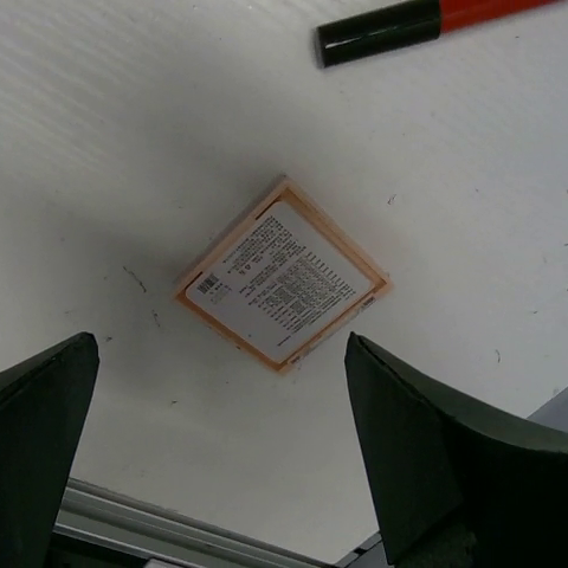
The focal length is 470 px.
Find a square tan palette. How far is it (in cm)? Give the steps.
Position in the image: (282, 273)
Edges: (228, 339), (338, 227)
Size in the image = sqrt((338 - 228)**2 + (339 - 227)**2) = 157 px
Real size ~ 7.1 cm
Distance = focal length * real size / size in the image = 470 * 7.1 / 157 = 21.3 cm
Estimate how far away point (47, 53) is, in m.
0.158
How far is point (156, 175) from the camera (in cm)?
18.2
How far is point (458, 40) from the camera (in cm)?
16.3
